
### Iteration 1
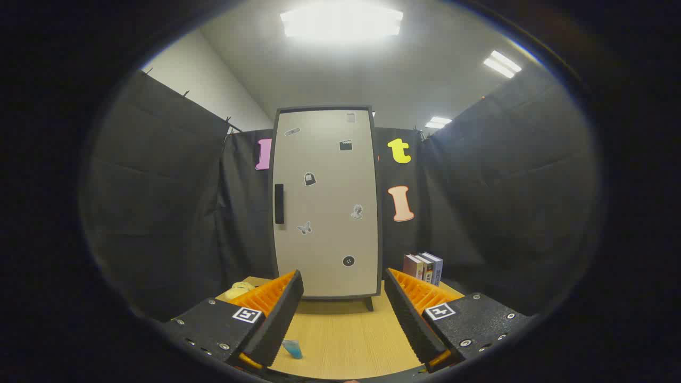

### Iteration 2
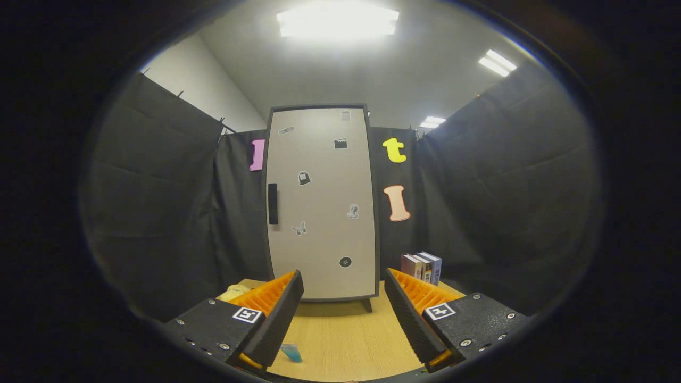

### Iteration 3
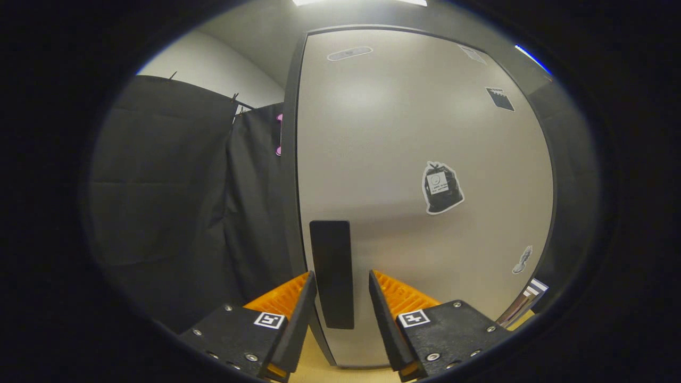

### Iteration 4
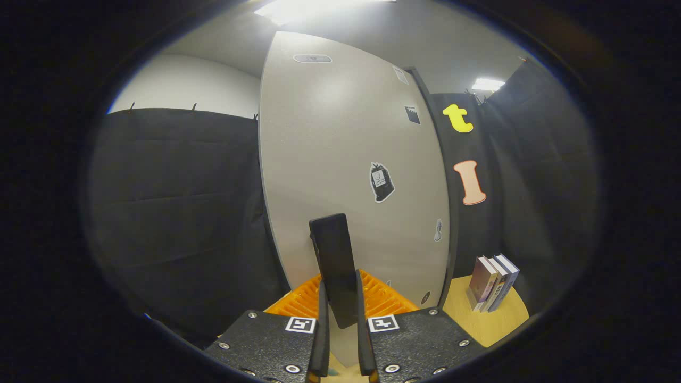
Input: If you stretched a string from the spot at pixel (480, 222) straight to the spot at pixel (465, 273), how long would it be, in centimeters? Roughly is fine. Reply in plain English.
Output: About 42 centimetres, straight-line.
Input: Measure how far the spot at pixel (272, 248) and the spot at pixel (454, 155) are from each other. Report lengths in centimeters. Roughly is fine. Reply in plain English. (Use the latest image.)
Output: About 142 centimetres apart.
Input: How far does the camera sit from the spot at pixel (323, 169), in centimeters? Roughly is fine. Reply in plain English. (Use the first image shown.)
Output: Its depth is about 57 centimetres.
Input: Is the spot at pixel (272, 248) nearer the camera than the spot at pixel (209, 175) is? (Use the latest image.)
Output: No
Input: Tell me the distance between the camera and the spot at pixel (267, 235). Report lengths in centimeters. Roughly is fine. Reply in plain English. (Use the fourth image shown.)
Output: 109 centimetres from the camera.
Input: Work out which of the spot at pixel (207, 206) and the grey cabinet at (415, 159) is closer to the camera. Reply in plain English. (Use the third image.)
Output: Going with the grey cabinet at (415, 159).
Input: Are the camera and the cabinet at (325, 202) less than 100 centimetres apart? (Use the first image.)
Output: Yes
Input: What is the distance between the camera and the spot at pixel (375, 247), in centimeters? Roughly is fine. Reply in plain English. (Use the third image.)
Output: Depth: 14 centimetres.
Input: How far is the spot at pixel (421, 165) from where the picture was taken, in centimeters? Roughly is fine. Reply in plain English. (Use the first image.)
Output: Close to 137 centimetres.
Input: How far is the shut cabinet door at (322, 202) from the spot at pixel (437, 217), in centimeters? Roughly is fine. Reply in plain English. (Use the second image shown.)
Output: The distance is about 94 centimetres.
